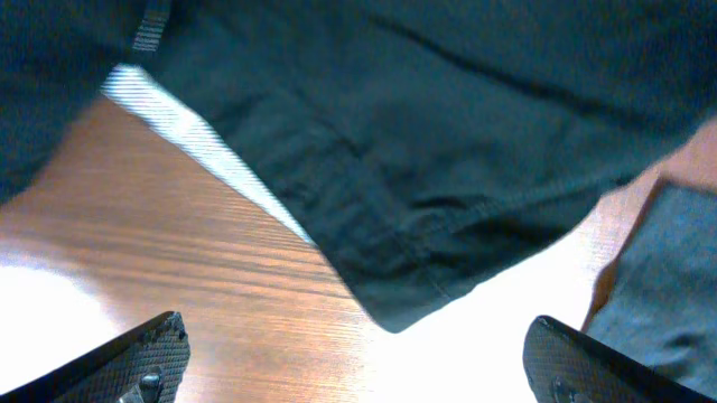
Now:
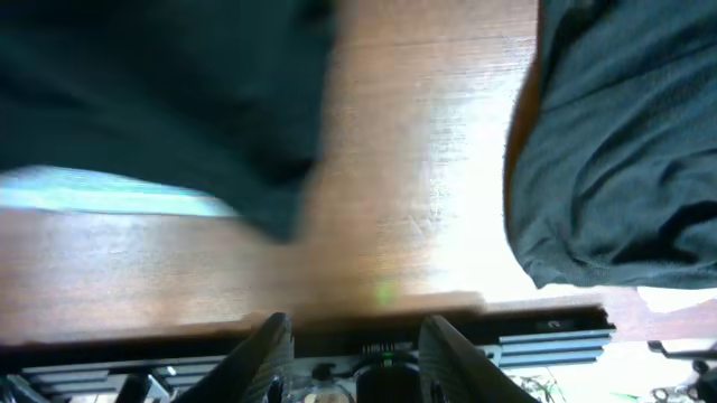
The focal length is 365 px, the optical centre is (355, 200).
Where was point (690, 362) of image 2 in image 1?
out of view
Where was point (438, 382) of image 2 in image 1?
on the gripper
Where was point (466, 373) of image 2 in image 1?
on the gripper
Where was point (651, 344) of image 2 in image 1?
out of view
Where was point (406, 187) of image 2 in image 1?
out of view
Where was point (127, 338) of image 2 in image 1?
out of view
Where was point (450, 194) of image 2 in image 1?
out of view
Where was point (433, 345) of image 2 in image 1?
on the gripper
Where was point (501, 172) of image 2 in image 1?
out of view
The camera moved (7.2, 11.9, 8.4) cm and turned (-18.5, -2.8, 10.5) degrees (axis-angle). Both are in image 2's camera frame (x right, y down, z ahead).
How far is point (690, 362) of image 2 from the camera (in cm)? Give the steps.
In image 1: out of view, so can't triangulate
Estimated depth ≈ 37.2 cm
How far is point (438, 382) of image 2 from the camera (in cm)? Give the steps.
In image 1: it moves with the camera, so can't triangulate
Estimated depth ≈ 8.0 cm
